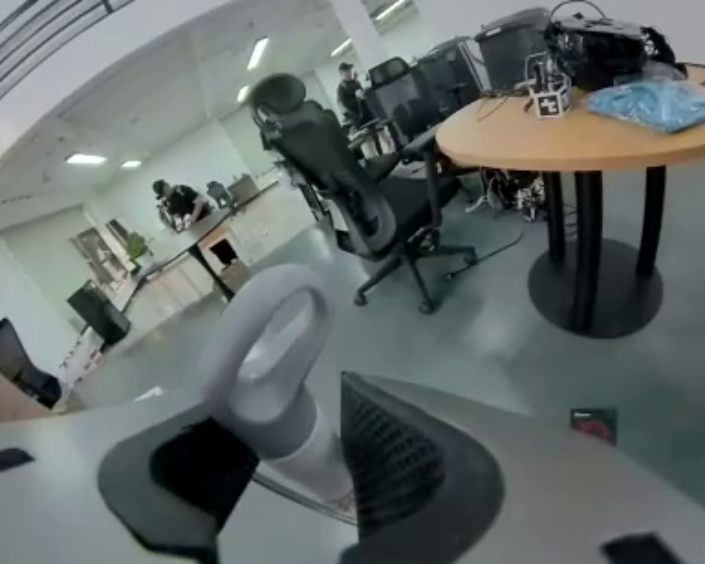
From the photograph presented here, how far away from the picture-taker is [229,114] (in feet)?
14.602

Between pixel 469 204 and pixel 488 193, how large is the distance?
0.264m

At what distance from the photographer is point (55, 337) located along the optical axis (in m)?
2.700

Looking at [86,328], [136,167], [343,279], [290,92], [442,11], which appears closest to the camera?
[290,92]

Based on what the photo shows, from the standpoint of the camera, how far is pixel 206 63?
121.32 inches

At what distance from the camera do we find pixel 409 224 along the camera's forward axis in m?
1.166

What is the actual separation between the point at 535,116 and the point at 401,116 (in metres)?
1.741

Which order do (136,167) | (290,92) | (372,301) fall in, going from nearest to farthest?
(290,92)
(372,301)
(136,167)

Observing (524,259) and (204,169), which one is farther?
(204,169)

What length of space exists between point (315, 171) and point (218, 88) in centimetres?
479.3

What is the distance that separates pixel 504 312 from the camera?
1.202m

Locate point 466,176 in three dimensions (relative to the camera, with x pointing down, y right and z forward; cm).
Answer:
(-82.1, 94.1, 211.9)

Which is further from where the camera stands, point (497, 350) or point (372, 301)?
point (372, 301)

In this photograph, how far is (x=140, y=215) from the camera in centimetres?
452.7

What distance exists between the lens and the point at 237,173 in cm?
507.8

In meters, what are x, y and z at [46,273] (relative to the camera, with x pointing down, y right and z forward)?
(0.057, -4.902, 2.899)

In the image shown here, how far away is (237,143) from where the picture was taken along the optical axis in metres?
4.836

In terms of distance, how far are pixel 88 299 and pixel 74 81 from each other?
3.302 metres

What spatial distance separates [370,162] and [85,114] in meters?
3.876

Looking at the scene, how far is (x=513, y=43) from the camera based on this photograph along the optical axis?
1.588 metres

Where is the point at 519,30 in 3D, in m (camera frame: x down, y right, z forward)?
(-1.793, 1.355, 1.478)

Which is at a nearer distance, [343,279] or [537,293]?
[537,293]

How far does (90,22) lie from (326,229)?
3.385m
